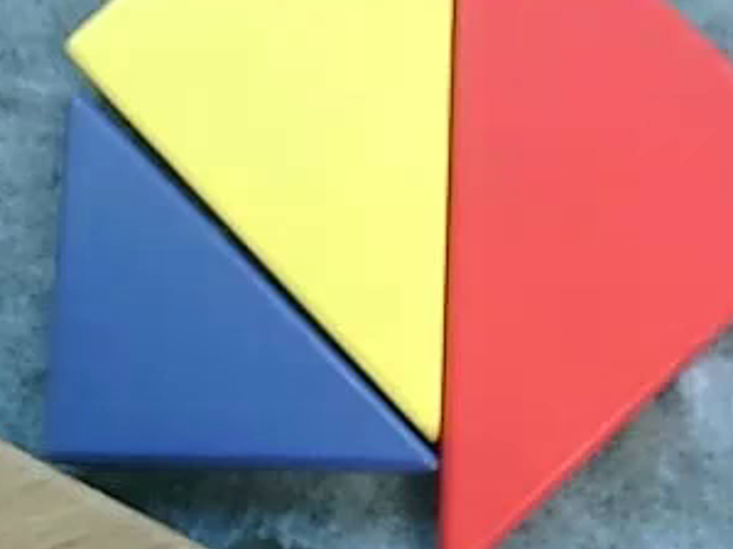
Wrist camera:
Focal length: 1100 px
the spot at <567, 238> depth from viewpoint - 13 centimetres
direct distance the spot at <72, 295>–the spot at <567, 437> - 6 centimetres
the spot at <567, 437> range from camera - 13 centimetres
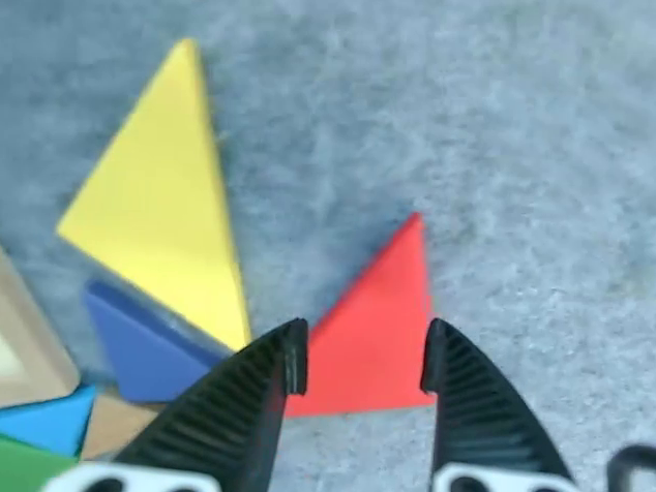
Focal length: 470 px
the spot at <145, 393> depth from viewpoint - 16 centimetres
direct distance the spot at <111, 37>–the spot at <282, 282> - 8 centimetres
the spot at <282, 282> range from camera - 15 centimetres
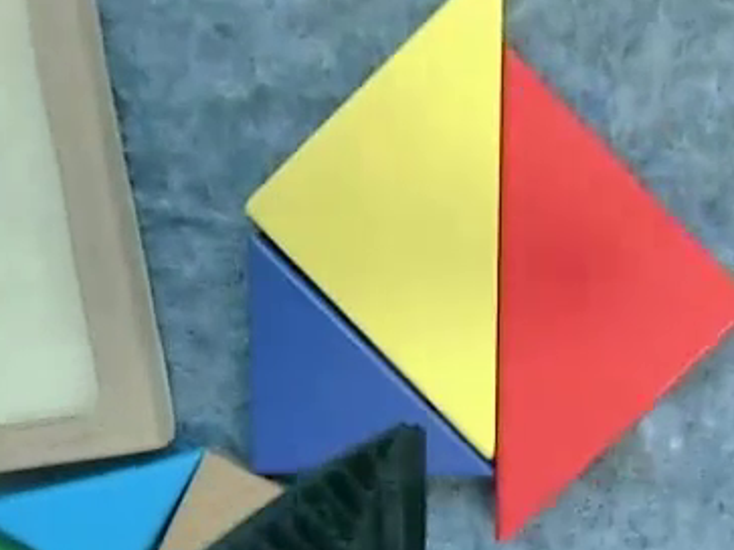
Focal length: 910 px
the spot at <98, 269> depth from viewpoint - 18 centimetres
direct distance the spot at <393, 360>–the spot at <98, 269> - 6 centimetres
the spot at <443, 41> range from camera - 17 centimetres
